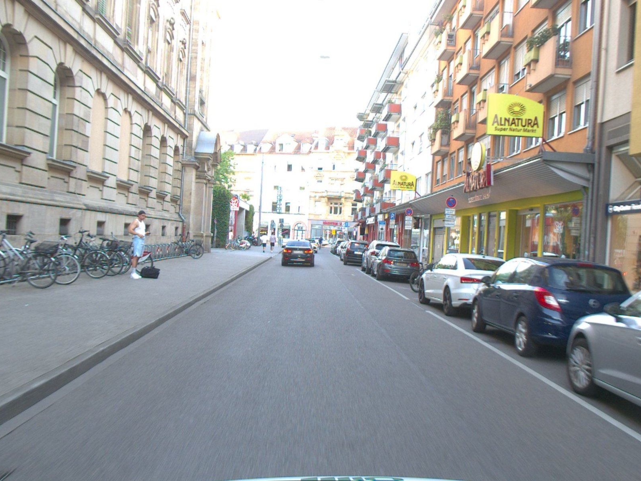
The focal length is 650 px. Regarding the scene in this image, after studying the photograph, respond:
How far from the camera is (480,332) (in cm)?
1193

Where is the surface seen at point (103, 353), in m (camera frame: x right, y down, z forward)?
(-2.59, 1.28, 7.69)

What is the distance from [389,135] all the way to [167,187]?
37273 mm

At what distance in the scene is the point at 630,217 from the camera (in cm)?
1751

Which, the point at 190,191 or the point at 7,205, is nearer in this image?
the point at 7,205

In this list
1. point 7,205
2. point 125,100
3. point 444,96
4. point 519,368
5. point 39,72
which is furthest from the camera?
point 444,96

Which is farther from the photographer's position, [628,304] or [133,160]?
[133,160]

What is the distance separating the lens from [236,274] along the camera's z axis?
2288 centimetres

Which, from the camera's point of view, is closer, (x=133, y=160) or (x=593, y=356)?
(x=593, y=356)

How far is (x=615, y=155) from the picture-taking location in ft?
57.2

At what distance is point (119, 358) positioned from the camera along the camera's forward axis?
793cm

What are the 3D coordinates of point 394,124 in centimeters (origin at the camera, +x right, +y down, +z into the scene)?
(717, -1080, 6326)

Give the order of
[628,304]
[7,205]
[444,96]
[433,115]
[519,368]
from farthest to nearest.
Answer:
[433,115] > [444,96] > [7,205] > [519,368] > [628,304]

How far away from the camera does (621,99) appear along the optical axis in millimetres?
16851

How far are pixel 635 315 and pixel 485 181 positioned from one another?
16.7m

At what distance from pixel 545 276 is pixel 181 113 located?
29.6 meters

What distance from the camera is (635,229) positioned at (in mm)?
17504

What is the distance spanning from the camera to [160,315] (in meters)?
11.0

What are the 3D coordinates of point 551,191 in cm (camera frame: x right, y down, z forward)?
(744, -150, 2090)

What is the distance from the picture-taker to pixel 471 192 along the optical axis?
1097 inches

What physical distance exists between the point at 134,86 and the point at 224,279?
950 centimetres

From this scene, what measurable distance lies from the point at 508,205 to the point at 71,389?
22326 millimetres

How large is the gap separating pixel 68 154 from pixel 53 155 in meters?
0.44
